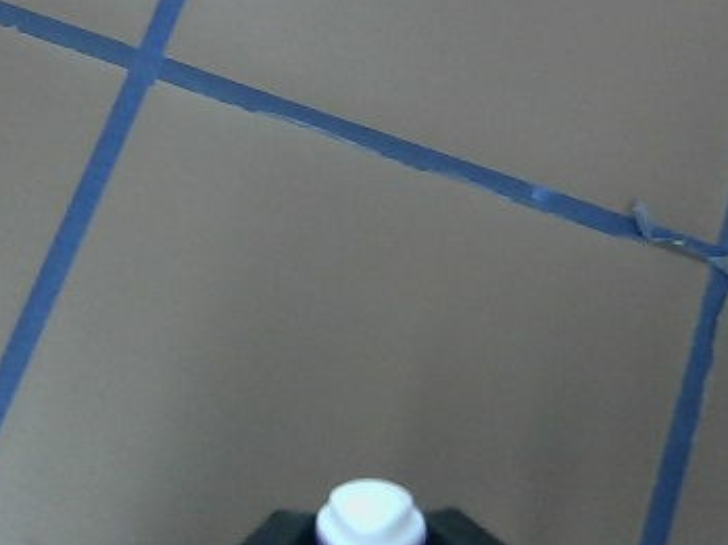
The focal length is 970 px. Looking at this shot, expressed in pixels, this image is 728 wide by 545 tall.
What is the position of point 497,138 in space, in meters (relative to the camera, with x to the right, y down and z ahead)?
(0.054, -0.054, 0.394)

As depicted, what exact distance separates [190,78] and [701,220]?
0.699 ft

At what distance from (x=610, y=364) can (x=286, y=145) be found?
0.495ft

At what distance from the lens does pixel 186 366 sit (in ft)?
1.18

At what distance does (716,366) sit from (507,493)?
96 millimetres

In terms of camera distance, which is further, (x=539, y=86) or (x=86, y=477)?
(x=539, y=86)

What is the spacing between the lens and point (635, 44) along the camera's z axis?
410mm

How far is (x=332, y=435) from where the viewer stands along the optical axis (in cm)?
36.4

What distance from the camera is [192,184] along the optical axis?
37.4cm

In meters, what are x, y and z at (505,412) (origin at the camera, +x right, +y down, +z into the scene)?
(0.053, 0.052, 0.374)

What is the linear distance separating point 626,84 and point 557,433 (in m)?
0.15

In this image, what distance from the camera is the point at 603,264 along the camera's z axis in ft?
1.28

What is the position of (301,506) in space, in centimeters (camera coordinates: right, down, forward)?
(-2.3, 8.4, 35.6)

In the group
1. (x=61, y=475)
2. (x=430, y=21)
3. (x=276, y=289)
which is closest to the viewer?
(x=61, y=475)

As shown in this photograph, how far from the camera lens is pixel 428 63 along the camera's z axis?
0.40m

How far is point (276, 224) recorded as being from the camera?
1.232ft

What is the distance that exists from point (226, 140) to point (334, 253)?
0.204 feet

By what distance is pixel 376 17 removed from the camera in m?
0.40

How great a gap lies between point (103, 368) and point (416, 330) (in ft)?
0.39

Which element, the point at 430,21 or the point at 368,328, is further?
the point at 430,21

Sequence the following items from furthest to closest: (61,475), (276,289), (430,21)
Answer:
1. (430,21)
2. (276,289)
3. (61,475)

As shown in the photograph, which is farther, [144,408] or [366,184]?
[366,184]

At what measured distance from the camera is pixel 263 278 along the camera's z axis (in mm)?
371
